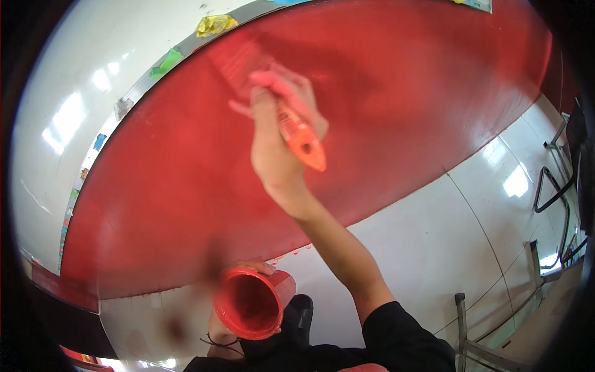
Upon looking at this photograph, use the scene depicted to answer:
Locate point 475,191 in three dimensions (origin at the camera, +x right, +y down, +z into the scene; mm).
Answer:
(800, 22, 609)

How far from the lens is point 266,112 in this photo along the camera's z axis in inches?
6.13

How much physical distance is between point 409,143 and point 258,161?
424mm

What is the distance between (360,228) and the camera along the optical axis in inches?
29.20

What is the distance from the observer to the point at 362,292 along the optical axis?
0.271m

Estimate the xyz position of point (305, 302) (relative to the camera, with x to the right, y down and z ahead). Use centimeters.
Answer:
(0.5, 42.8, 60.9)

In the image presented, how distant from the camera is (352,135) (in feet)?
1.107

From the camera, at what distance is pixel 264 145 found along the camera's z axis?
0.544 feet

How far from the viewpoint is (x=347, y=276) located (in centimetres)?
28.6

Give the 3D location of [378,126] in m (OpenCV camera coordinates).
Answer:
(0.148, -0.120, 0.345)

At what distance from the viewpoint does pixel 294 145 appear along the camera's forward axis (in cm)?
16.5

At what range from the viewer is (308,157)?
0.164m

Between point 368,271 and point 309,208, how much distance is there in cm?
15.4

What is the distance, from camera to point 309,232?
24.4 cm
